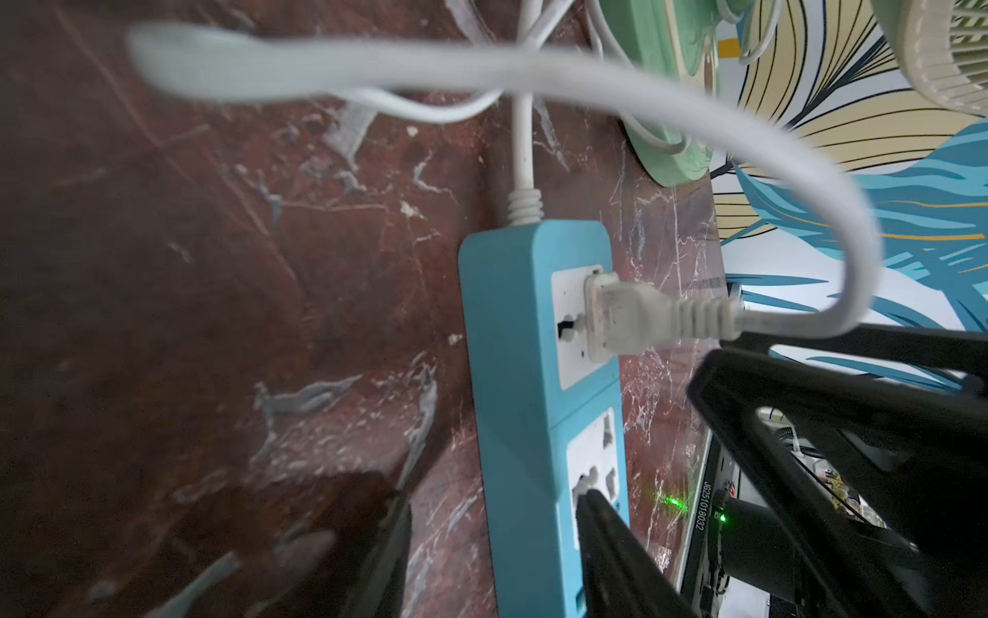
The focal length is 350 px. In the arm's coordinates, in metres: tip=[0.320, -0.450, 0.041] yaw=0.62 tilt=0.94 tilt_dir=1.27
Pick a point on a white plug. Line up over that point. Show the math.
White plug: at (615, 315)
Going straight down, the gripper lands at: (443, 480)
Offset right in the picture ≈ 0.037 m
Offset up in the picture ≈ 0.048 m
Picture right, in the arm's axes = (cos(yaw), sin(yaw)) = (cos(0.62), sin(0.62)) = (0.814, 0.581)
Picture up, in the arm's axes = (-sin(yaw), cos(yaw)) = (-0.581, 0.814)
Move = offset right · picture right + offset up · picture up = 0.037 · (0.814, 0.581) + 0.048 · (-0.581, 0.814) = (0.002, 0.061) m
New position = tip + move = (0.320, -0.450) + (0.002, 0.061) = (0.322, -0.389) m
Length of the move = √(0.002² + 0.061²) = 0.061 m
Lined up to begin with (within 0.02 m)? 0.061 ≥ 0.02, so no
